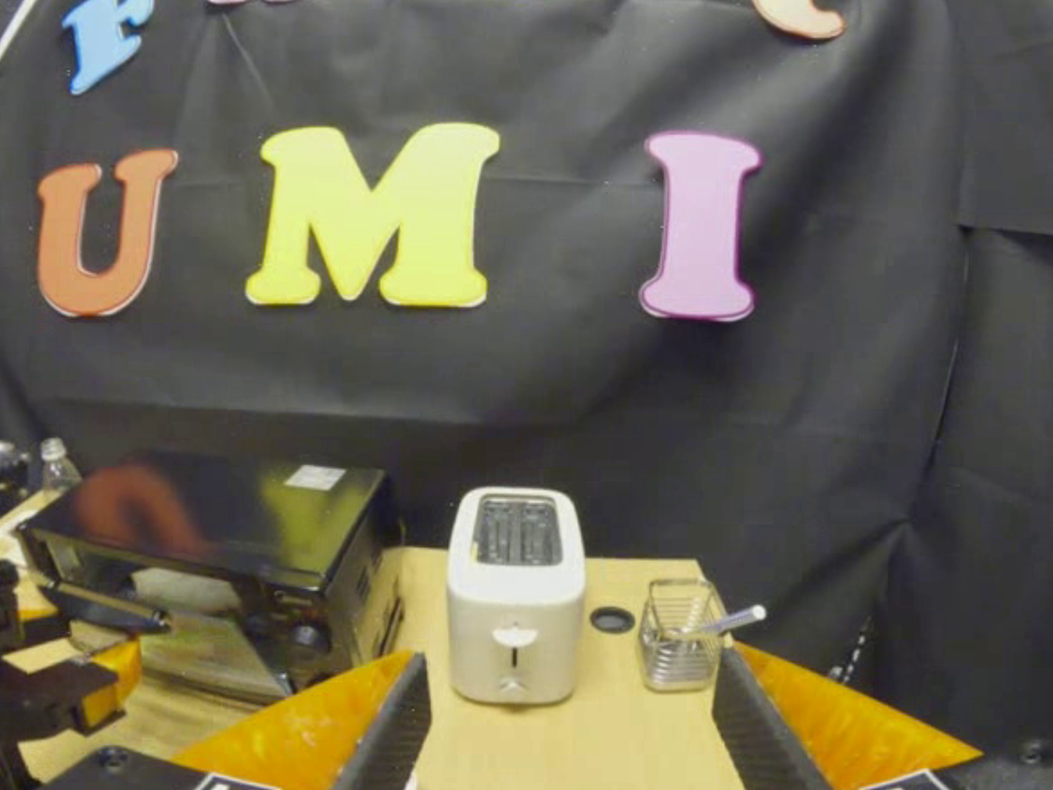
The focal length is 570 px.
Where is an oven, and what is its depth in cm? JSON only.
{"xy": [212, 559], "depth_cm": 38.0}
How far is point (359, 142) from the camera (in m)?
0.667
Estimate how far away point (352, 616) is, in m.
0.430
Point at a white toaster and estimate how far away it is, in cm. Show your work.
Location: (513, 595)
Endpoints: (447, 596), (583, 596)
Size in the image = 583 - 447 = 136 px
Real size ~ 11.2 cm
Distance from the camera = focal length * real size / size in the image = 570 * 11.2 / 136 = 46.9 cm
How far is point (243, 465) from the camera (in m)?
0.549
